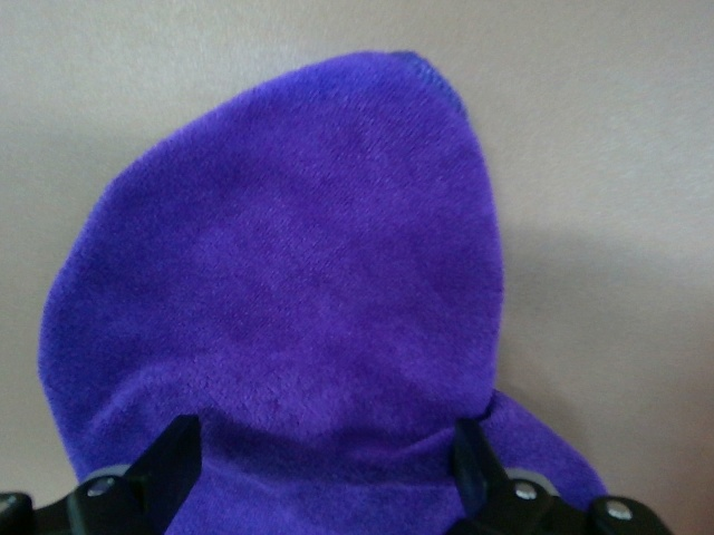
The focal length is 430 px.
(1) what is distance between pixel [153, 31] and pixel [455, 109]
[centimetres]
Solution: 10.3 centimetres
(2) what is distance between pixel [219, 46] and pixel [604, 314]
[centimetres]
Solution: 16.6 centimetres
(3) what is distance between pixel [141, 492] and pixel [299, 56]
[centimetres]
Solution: 13.8 centimetres
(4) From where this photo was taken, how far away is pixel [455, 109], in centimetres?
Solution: 13.6 centimetres
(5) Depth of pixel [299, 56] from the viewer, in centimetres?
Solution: 14.2 centimetres
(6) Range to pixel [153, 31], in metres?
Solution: 0.141 metres
